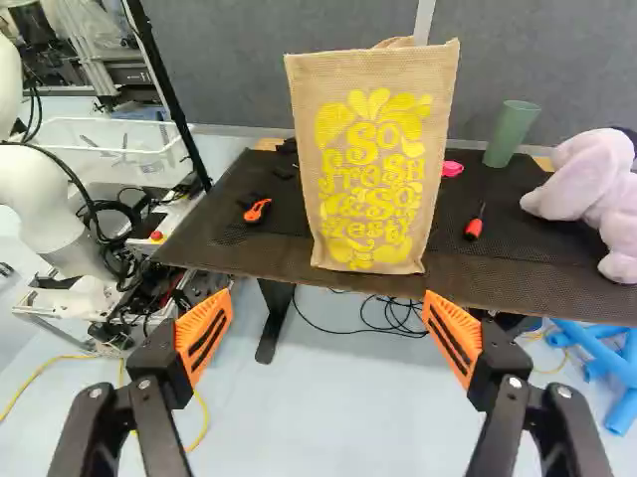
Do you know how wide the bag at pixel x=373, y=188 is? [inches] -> 8.4 inches
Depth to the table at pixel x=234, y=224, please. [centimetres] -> 56.8 centimetres
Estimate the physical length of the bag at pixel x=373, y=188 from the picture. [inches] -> 13.6 inches
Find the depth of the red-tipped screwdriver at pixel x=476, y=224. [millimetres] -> 518 millimetres
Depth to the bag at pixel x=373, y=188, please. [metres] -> 0.351 metres
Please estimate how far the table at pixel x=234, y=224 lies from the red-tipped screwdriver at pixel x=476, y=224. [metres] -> 0.551 metres
